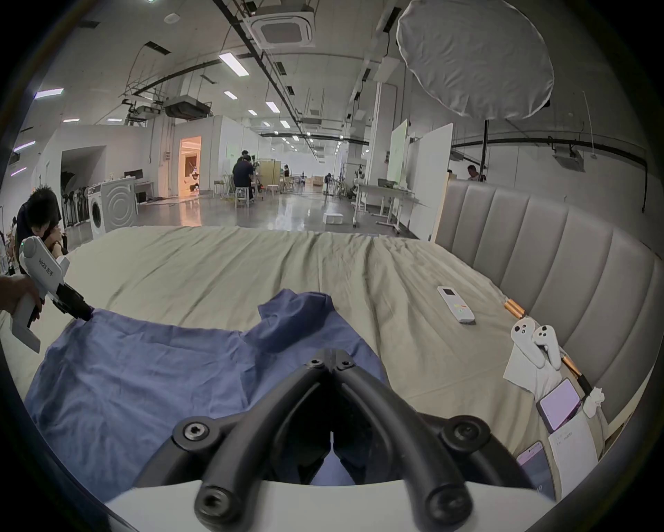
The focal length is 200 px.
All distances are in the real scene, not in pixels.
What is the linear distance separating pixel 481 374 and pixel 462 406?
0.083 metres

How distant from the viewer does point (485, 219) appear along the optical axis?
58.0cm

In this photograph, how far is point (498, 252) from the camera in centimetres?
52.0

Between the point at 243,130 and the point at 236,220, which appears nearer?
the point at 236,220

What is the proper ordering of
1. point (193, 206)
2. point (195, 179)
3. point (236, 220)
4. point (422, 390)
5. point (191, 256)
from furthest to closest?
1. point (195, 179)
2. point (193, 206)
3. point (236, 220)
4. point (191, 256)
5. point (422, 390)

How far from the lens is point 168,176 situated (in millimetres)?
5014

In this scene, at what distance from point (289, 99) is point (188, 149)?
4163 mm

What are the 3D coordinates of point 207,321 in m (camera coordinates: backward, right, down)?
(-0.293, -0.220, 0.097)

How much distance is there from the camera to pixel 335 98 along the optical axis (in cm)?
565.4

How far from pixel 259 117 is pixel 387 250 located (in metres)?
8.109

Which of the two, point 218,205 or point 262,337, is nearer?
point 262,337

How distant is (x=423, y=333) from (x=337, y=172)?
720.8 cm

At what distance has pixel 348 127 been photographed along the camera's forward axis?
6.234m

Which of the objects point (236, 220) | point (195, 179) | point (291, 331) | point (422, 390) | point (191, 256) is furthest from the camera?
point (195, 179)

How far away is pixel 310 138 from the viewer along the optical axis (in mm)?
6143

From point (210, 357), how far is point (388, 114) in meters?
6.511

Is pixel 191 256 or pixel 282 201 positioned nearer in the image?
pixel 191 256

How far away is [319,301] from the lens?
342mm

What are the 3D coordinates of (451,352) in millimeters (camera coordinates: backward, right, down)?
(-285, 210, 153)

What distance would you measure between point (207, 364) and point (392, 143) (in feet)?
15.812

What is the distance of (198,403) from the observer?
0.163 meters

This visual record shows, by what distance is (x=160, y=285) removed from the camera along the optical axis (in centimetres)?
35.0

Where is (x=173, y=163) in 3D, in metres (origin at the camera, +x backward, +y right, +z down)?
(-4.908, -5.727, -3.704)
